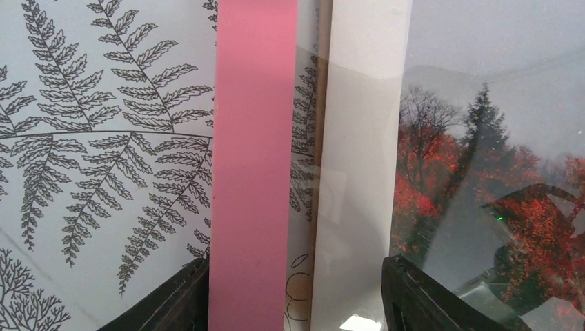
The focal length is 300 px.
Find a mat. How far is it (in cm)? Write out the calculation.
Pixel: (359, 173)
Endpoints: (321, 162), (394, 167)
Span in the image = √((394 − 321)² + (167 − 162)²) = 73 px
True span ≈ 2.5 cm
Depth = focal length × true span / span in the image = 300 × 2.5 / 73 = 10.3 cm
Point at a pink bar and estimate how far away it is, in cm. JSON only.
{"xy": [252, 166], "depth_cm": 8.2}
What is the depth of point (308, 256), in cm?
10.3
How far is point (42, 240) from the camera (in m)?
0.092
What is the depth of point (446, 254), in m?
0.110
